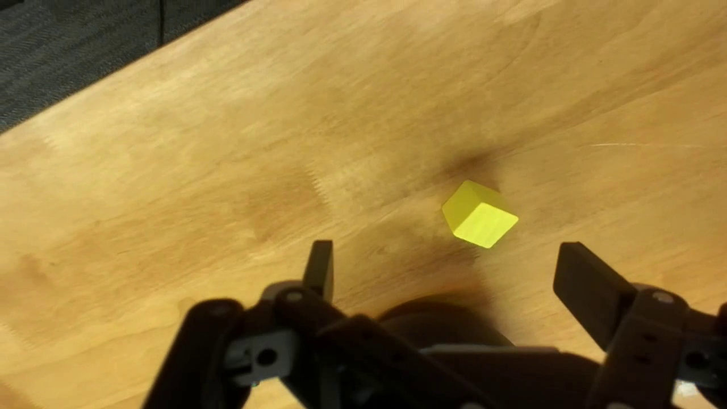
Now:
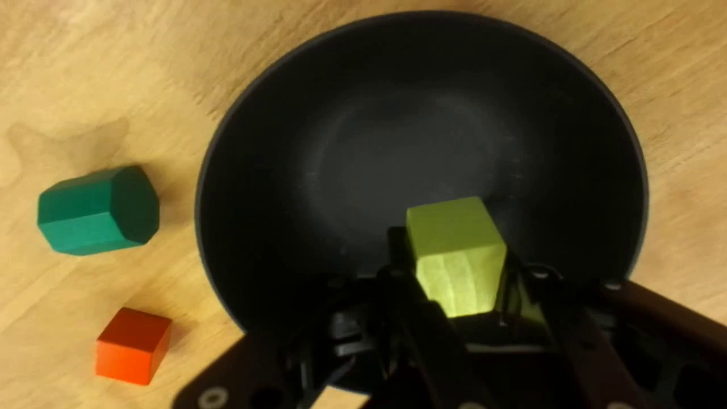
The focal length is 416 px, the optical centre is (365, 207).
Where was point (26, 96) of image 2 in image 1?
[201, 285]
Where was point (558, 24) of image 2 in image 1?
[517, 300]
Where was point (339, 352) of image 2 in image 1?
on the gripper
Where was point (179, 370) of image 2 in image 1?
out of view
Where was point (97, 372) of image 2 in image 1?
out of view
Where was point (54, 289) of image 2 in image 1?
hidden
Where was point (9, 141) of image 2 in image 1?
[175, 304]
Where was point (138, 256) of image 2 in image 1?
hidden
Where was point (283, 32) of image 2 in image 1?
[374, 280]
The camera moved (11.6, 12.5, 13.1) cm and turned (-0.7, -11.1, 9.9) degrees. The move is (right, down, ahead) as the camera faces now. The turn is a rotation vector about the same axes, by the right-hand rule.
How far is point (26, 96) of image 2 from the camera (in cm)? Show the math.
In image 1: (201, 285)
Lens distortion: small
Without the rotation = (201, 285) rotated by (0.7, 11.1, -9.9) degrees = (303, 295)
Disparity in x = 303 - 26 = 277 px
Pixels from centre = 303 - 365 = -62 px
Depth = (focal length * move right - pixels from centre * move ahead) / disparity = (416 * 11.6 - (-62) * 13.1) / 277 = (4825.6 - (-812.2)) / 277 = 5637.8 / 277 = 20.4 cm
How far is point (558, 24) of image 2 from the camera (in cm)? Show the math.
In image 1: (517, 300)
Lens distortion: small
Without the rotation = (517, 300) rotated by (0.7, 11.1, -9.9) degrees = (631, 266)
Disparity in y = 266 - 24 = 242 px
Pixels from centre = 266 - 207 = 59 px
Depth = (focal length * move down - pixels from centre * move ahead) / disparity = (416 * 12.5 - 59 * 13.1) / 242 = (5200 - 772.9) / 242 = 4427.1 / 242 = 18.3 cm
